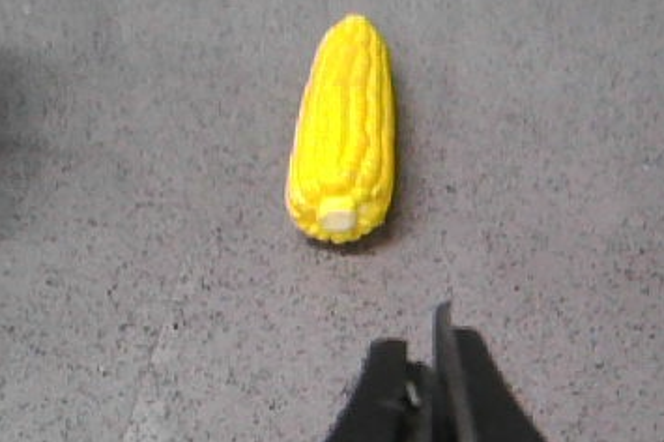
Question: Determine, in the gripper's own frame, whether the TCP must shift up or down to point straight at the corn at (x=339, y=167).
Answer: Down

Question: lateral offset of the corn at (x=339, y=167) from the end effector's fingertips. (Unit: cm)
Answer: Left by 3.8 cm

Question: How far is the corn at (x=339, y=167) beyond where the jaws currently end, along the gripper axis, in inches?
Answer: About 11.4 in

